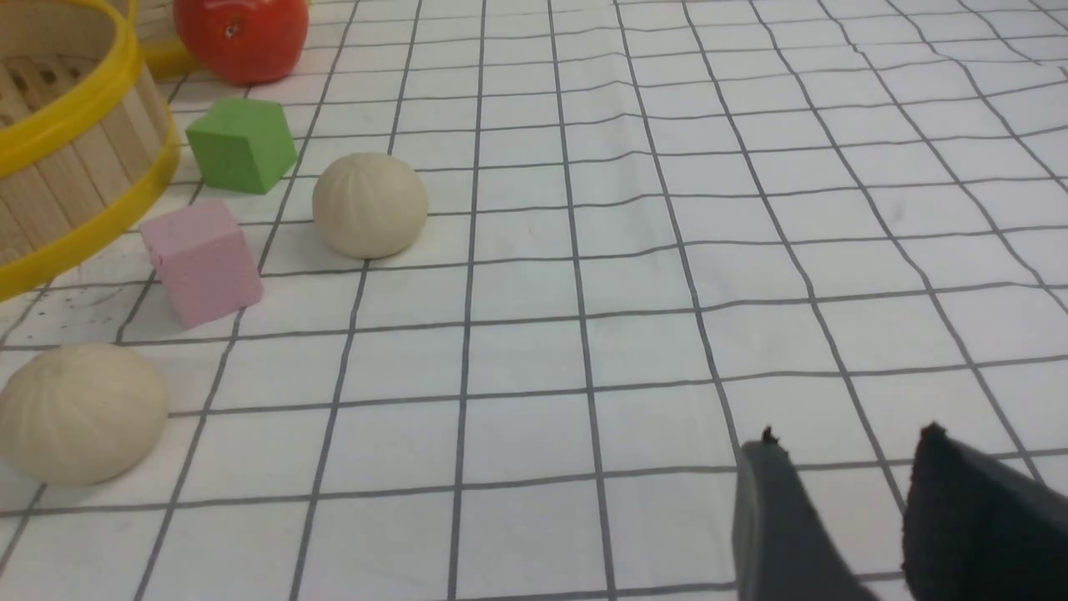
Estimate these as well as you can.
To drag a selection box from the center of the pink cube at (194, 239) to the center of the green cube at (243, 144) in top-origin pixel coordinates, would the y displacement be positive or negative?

negative

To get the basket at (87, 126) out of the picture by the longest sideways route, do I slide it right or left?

right

